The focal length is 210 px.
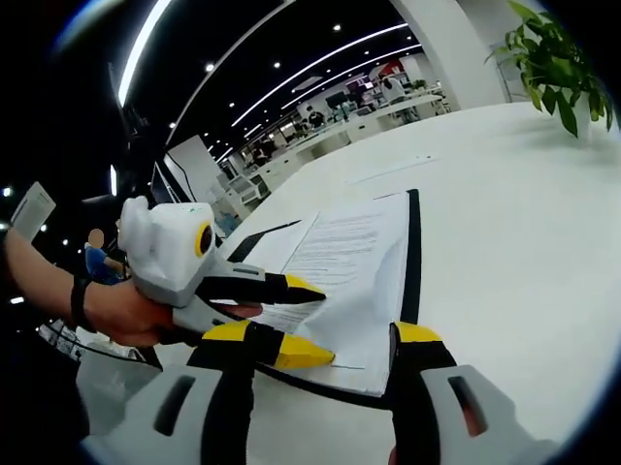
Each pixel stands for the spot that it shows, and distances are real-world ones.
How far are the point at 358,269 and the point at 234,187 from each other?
356.8 cm

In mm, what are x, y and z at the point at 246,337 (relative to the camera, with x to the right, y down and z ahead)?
(-34, 49, 87)

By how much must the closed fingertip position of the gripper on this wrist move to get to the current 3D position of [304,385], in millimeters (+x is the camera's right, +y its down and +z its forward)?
(-17, 75, 28)

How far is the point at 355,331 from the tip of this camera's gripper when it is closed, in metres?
0.05

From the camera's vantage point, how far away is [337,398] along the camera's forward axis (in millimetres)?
129

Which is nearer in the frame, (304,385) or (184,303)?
(184,303)

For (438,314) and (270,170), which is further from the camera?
(270,170)

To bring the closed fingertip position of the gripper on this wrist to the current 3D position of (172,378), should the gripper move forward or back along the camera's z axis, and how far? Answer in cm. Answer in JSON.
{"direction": "back", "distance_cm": 7.9}

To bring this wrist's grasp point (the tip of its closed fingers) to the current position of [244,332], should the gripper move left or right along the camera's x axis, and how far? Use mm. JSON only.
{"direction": "left", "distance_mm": 41}

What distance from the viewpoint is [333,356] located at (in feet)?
0.49

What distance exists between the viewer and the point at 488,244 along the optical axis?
0.532 feet

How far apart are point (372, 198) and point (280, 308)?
0.26m

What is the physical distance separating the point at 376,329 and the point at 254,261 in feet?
1.06

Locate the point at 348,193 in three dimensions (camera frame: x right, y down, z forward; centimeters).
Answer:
(7.0, -10.2, 46.2)

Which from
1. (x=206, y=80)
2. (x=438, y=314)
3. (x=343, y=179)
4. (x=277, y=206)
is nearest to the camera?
(x=438, y=314)

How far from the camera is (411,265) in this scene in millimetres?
203

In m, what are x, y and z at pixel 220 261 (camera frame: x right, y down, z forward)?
(-0.103, 0.025, 0.198)

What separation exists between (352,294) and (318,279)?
61mm

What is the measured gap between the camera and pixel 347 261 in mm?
256

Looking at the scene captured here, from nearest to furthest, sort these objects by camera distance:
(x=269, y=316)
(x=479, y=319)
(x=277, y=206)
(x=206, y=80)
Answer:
(x=479, y=319)
(x=269, y=316)
(x=277, y=206)
(x=206, y=80)

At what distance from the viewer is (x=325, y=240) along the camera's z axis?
32.5 centimetres

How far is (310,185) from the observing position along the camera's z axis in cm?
70.0

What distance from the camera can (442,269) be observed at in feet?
0.58

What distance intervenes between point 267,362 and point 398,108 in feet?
8.83

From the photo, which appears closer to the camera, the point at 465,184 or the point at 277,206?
the point at 465,184

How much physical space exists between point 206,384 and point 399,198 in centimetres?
34.0

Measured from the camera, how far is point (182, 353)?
0.916ft
